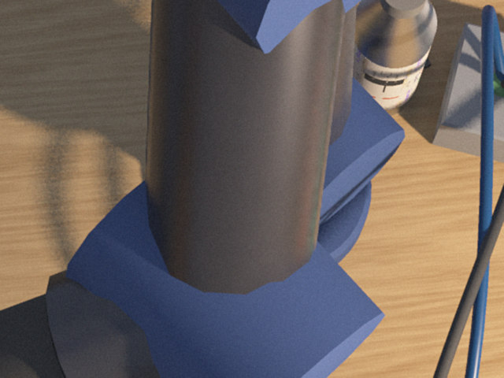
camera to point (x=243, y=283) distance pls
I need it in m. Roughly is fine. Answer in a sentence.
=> In this image, the depth of point (x=243, y=283) is roughly 0.56m.
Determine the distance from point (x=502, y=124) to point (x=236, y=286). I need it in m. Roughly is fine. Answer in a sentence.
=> distance from point (x=502, y=124) to point (x=236, y=286) is roughly 0.45m
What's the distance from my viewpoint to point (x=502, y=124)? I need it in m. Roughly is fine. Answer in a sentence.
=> Point (x=502, y=124) has a depth from the camera of 0.96m.
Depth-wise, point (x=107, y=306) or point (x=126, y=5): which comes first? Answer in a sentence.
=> Comparing point (x=107, y=306) with point (x=126, y=5), the nearer to the camera is point (x=107, y=306).
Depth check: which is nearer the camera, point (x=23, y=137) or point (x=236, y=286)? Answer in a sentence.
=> Between point (x=23, y=137) and point (x=236, y=286), the one that comes first in depth is point (x=236, y=286).
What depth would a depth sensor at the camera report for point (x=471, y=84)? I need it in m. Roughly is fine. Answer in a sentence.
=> Looking through the camera, point (x=471, y=84) is about 0.97m away.
